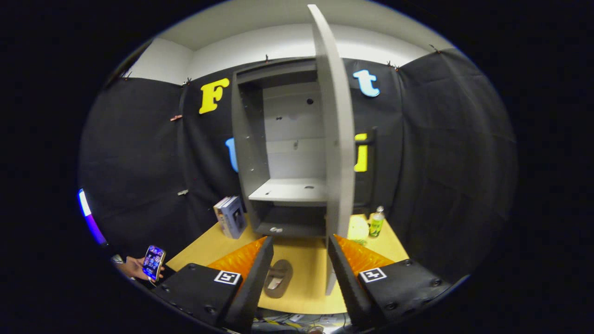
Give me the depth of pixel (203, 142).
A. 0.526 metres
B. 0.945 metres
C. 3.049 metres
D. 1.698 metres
B.
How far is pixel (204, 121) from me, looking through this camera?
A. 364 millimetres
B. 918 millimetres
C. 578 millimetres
B.
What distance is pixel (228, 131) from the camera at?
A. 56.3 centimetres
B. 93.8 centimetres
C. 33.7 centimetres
B.
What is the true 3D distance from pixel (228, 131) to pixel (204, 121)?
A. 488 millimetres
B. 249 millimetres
B.
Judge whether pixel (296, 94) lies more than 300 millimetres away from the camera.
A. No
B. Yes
B.
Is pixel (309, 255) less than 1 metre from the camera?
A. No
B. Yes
B.
